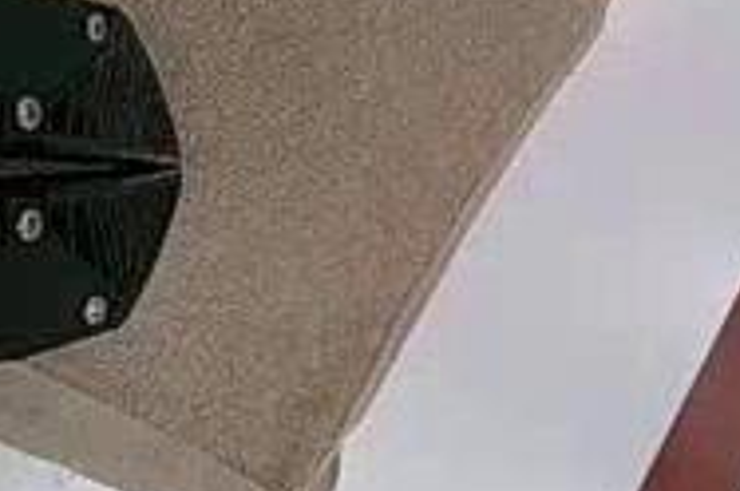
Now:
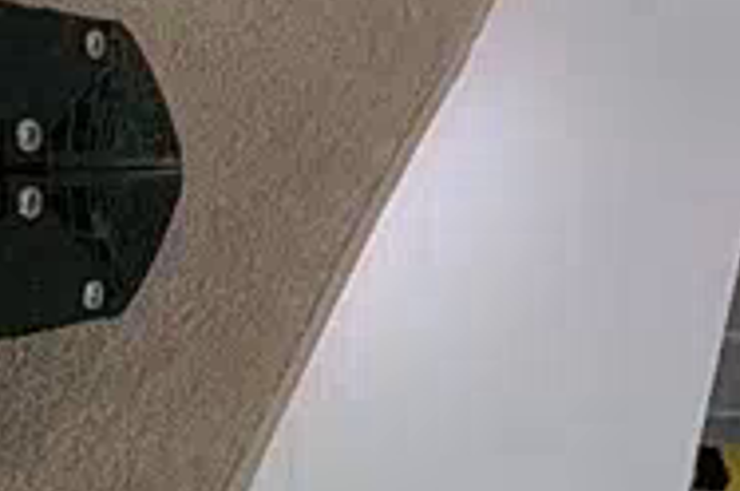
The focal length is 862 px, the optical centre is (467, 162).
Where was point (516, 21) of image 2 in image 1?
out of view
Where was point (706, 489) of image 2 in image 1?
out of view
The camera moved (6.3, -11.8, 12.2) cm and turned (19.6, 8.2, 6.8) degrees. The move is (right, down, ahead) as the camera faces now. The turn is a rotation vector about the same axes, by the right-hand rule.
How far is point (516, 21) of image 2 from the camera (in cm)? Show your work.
Match in image 1: out of view, so can't triangulate
Depth by eye ≈ 36.8 cm
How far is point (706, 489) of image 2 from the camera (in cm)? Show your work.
Match in image 1: out of view, so can't triangulate
Depth by eye ≈ 215.2 cm
